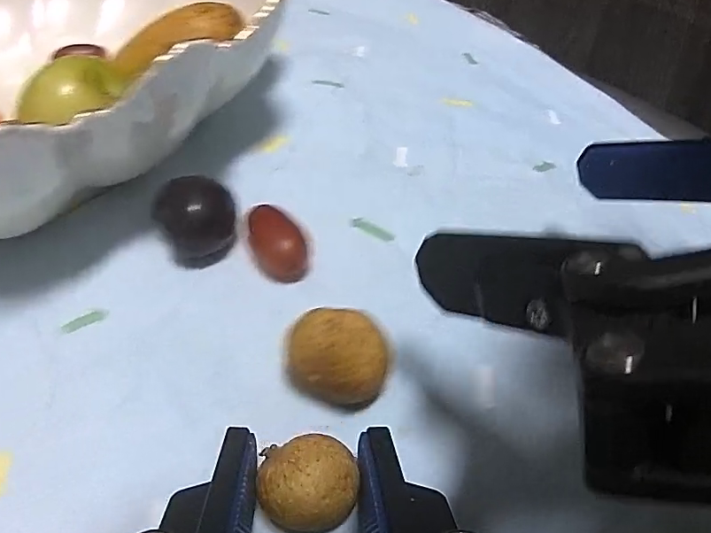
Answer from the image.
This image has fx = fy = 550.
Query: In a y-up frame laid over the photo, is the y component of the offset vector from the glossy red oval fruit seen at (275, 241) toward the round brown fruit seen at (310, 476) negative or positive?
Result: negative
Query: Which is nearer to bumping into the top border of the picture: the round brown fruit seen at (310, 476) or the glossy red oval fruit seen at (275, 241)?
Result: the glossy red oval fruit
